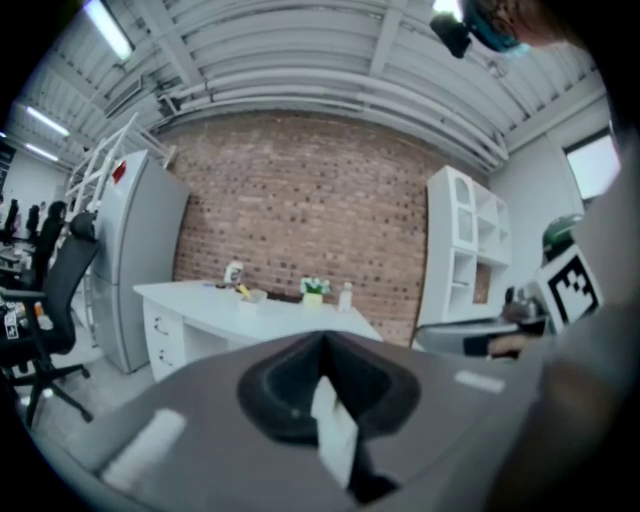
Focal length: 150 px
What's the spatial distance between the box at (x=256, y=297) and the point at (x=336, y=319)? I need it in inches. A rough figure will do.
16 in
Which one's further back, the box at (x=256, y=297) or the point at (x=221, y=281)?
the point at (x=221, y=281)
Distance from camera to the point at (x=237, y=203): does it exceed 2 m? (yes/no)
no
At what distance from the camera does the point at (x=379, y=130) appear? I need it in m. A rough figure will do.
1.19 m
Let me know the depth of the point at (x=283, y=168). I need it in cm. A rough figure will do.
110 cm
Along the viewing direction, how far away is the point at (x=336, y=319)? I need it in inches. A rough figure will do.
28 in
